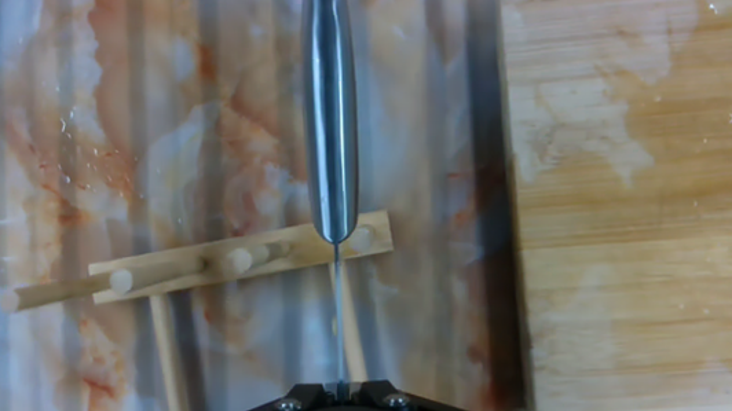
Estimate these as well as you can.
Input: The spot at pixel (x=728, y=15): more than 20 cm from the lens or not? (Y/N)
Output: Y.
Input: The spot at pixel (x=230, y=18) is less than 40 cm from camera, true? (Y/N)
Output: Y.
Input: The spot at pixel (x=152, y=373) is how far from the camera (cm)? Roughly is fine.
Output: 33
